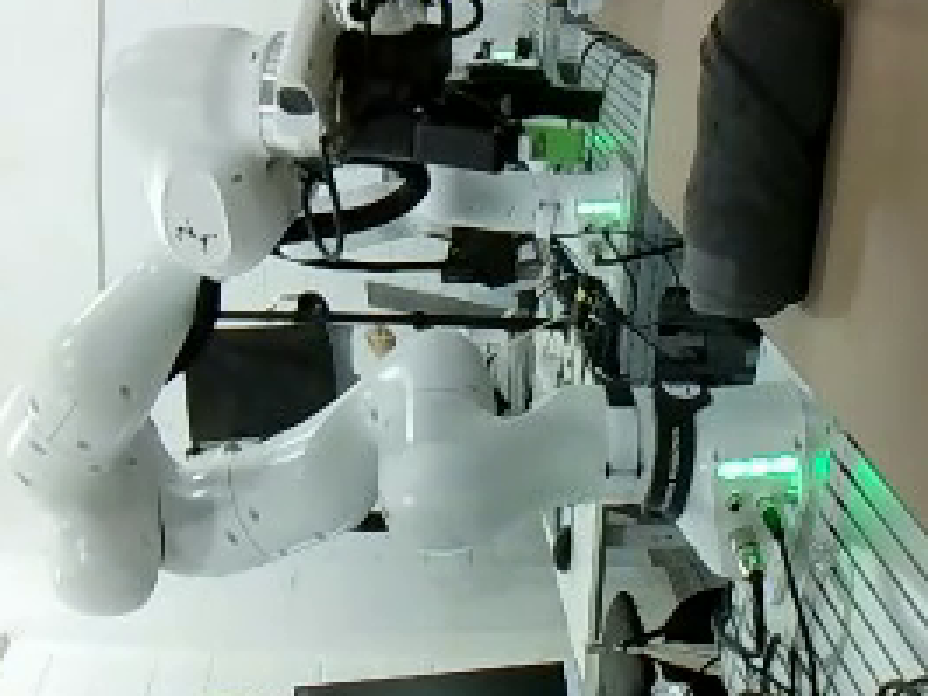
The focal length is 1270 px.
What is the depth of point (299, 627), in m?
4.287
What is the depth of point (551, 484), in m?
1.126
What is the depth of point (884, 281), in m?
0.652
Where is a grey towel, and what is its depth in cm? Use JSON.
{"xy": [765, 183], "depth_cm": 73.3}
